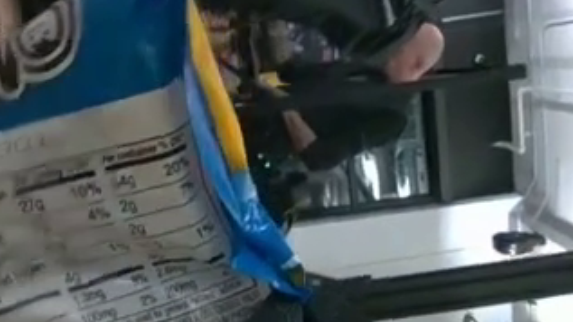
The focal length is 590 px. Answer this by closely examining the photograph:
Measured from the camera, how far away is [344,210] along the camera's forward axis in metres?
4.437

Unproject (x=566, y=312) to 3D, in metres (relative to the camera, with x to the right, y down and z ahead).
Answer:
(1.678, 0.911, 3.537)

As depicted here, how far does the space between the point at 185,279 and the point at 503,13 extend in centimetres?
456.0

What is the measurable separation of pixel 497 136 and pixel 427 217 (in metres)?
0.781

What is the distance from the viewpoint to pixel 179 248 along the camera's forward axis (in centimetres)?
11.7

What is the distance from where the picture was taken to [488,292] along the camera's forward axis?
1.975ft

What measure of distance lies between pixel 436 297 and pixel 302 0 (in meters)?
0.341

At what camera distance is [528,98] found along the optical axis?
4.315 m

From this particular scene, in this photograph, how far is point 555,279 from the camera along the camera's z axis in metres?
0.605

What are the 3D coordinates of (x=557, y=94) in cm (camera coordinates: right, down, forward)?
(176.3, -42.2, 397.0)

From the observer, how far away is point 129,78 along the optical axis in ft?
0.382

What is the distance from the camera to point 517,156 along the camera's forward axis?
14.252 ft

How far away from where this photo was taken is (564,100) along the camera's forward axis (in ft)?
12.745

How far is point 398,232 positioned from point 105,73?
4.361 metres

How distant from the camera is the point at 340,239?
14.464 ft

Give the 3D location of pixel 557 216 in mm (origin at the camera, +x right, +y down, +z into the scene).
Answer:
(1818, 378, 4022)
